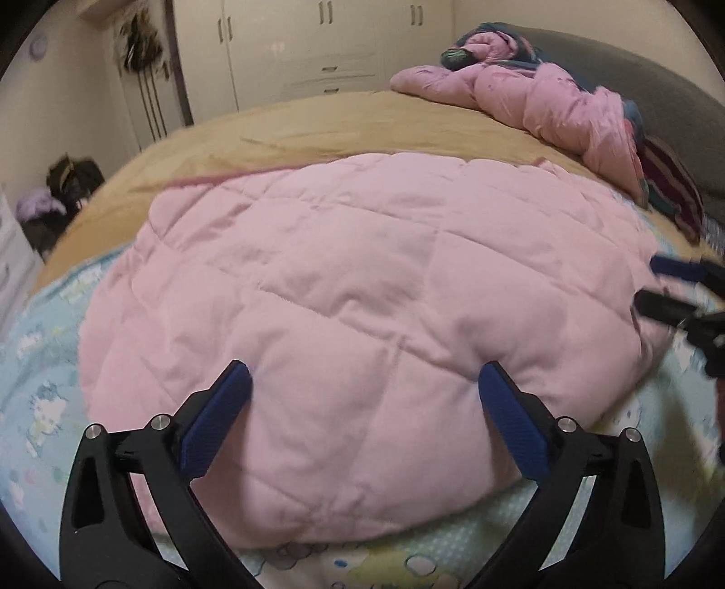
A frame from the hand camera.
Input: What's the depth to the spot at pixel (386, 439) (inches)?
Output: Seen from the camera, the spot at pixel (386, 439) lies at a depth of 3.5 in.
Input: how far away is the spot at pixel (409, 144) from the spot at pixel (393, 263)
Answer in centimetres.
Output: Going straight from the spot at pixel (393, 263) to the spot at pixel (409, 144) covers 52.2 cm.
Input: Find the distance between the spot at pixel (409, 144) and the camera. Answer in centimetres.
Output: The estimated depth of the spot at pixel (409, 144) from the camera is 54.6 cm.
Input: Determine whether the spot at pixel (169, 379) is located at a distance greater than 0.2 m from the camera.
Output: No
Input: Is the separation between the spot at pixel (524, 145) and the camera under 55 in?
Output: Yes
